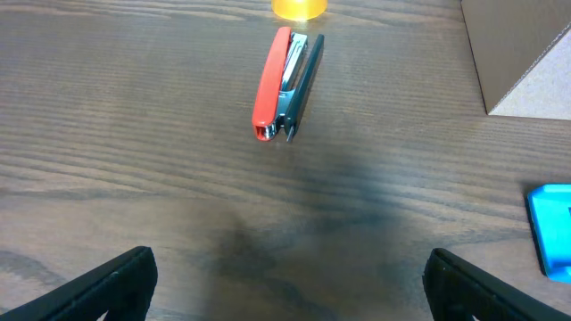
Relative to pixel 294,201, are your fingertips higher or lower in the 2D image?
lower

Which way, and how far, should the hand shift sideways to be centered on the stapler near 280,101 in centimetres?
left: 0.5 centimeters

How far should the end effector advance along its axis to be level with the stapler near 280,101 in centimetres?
13.1 centimeters

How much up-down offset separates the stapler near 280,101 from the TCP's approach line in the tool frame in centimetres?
up: 2.0 centimeters

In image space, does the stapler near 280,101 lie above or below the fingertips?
above

